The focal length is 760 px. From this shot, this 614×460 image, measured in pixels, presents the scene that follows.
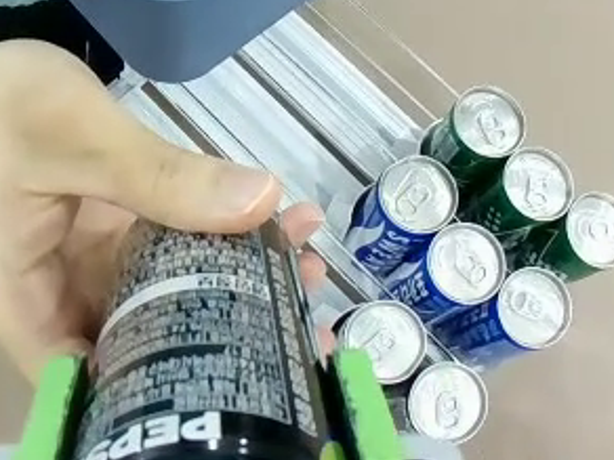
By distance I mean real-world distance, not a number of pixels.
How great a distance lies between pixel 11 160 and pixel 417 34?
0.532 metres

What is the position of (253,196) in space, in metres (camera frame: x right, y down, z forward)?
(-0.012, -0.008, 0.174)

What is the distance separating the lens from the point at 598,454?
59.4 cm

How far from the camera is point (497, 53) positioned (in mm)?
673

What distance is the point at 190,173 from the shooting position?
0.174m

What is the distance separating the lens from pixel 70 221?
0.202m

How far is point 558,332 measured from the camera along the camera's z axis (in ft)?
1.519

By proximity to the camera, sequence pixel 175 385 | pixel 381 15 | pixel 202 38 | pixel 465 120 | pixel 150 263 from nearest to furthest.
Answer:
pixel 175 385 < pixel 150 263 < pixel 202 38 < pixel 465 120 < pixel 381 15

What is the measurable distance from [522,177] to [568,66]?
0.828 ft

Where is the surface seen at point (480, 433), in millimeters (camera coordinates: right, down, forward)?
(141, 164, 585)

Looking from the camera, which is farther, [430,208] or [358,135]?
[358,135]

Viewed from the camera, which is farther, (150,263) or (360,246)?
(360,246)

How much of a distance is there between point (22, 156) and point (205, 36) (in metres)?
0.185

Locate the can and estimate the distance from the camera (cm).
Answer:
(198, 368), 12.0 cm

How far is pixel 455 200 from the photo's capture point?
47.7 cm

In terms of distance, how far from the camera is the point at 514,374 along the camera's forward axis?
0.601 meters

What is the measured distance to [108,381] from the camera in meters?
0.124

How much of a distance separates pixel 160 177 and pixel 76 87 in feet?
0.136
